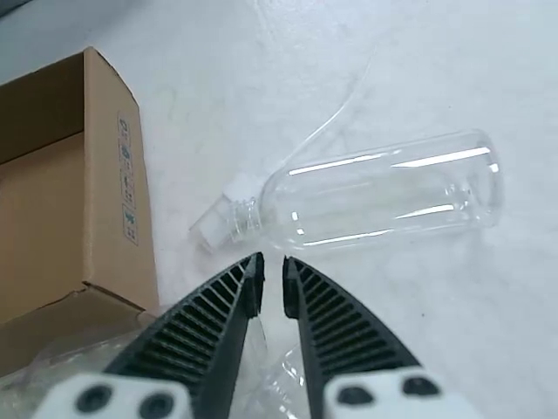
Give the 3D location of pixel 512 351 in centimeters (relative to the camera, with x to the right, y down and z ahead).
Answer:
(9.0, 5.7, 15.8)

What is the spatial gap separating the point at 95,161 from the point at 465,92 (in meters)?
0.20

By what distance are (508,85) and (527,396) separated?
15.6 cm

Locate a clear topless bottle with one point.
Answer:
(374, 195)

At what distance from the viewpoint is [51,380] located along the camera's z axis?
188 millimetres

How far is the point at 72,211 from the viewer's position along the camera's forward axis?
0.24 metres

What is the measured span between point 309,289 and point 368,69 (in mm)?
173

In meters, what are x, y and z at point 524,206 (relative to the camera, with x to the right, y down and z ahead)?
(0.110, -0.002, 0.184)

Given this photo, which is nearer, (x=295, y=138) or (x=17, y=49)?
(x=295, y=138)

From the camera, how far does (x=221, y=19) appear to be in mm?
298

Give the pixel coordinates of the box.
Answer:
(78, 192)

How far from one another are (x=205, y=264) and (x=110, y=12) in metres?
0.26

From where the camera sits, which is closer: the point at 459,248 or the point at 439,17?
the point at 459,248

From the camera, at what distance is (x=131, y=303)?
0.17 m

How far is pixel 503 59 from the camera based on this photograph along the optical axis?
225mm

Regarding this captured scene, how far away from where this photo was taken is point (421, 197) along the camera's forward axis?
7.72 inches

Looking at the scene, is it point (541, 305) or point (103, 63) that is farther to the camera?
point (103, 63)

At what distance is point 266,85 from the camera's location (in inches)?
10.02

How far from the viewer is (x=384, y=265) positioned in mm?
184
